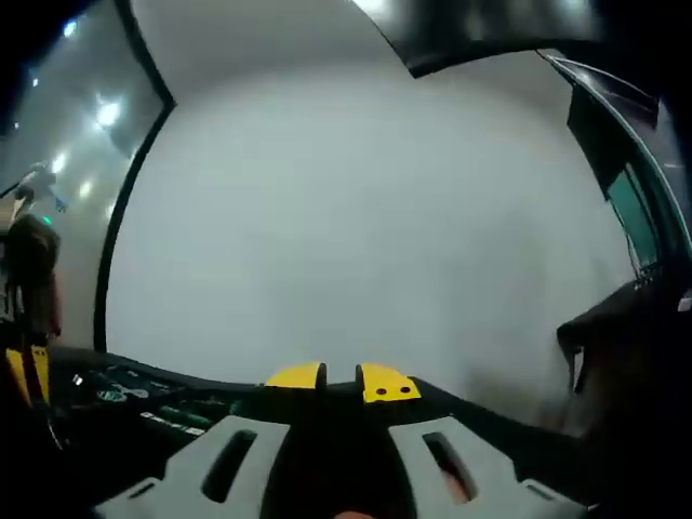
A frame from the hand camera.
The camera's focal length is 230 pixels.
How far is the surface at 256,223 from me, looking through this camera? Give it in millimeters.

That's 710 millimeters.

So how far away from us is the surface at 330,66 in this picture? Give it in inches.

Around 41.7 inches.

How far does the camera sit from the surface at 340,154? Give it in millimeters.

The depth is 811 millimeters.

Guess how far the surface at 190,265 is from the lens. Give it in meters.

Estimated at 0.656 meters.

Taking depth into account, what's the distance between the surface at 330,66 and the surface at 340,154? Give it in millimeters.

Best guess: 845 millimeters.

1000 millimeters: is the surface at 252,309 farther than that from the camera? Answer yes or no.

No

